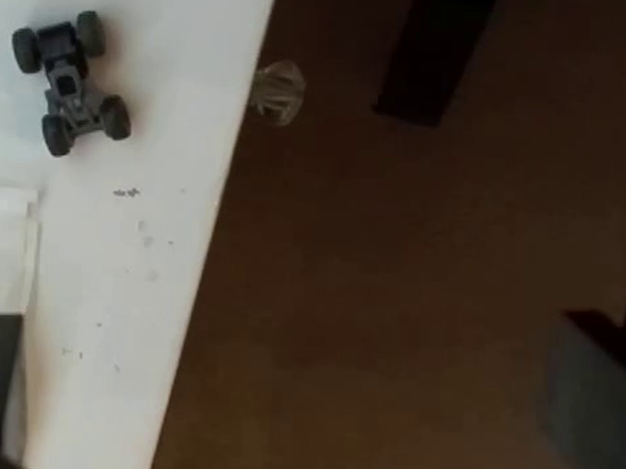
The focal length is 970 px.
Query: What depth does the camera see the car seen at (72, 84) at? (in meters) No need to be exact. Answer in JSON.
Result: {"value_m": 0.26}
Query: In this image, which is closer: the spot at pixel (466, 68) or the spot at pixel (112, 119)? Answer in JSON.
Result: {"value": "spot at pixel (112, 119)"}
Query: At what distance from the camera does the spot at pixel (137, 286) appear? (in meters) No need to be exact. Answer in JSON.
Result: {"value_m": 0.30}
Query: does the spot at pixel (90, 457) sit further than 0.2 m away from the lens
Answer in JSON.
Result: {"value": true}
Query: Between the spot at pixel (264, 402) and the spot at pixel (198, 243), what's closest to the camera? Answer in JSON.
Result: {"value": "spot at pixel (198, 243)"}
